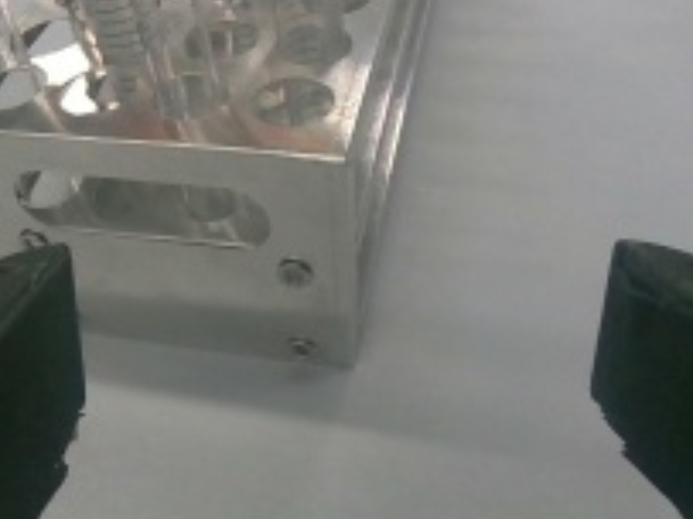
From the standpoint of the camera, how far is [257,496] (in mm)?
179

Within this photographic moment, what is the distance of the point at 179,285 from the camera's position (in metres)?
0.19

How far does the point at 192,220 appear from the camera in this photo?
17.4 cm

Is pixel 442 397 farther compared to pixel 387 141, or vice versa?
pixel 387 141

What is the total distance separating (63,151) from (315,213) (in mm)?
59

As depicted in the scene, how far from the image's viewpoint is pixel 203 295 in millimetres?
191

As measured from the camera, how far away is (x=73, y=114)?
6.59 inches

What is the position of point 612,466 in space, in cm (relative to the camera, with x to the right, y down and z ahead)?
(6.4, 5.1, 18.4)

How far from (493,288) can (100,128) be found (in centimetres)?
12.2

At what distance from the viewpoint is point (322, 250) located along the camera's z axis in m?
0.17

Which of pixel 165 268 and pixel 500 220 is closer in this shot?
pixel 165 268

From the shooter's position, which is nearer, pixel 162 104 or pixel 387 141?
pixel 162 104

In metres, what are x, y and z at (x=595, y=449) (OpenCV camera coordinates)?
(0.061, 0.047, 0.187)

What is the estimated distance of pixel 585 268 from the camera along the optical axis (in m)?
0.23

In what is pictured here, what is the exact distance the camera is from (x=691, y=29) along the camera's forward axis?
0.32 m

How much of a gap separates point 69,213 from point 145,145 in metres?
0.04

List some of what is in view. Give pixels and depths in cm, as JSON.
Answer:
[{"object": "metal rack", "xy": [213, 145], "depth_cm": 15.7}]
